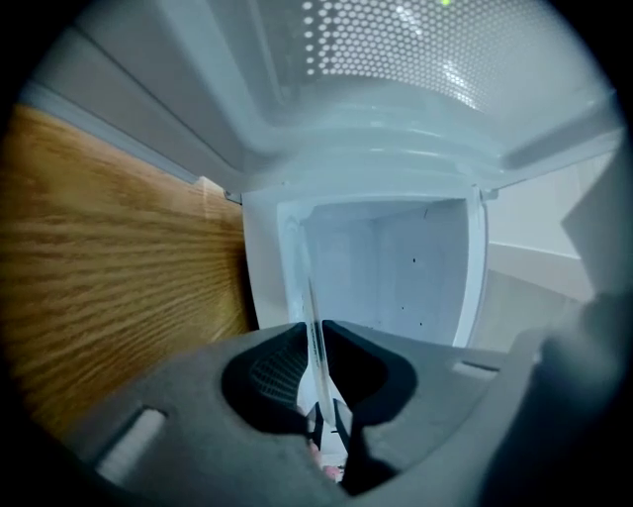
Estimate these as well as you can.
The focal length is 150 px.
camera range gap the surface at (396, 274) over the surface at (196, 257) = 0.202m
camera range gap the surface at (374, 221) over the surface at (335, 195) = 0.223m
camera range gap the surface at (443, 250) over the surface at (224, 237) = 0.033m
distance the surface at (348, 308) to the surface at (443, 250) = 0.270m
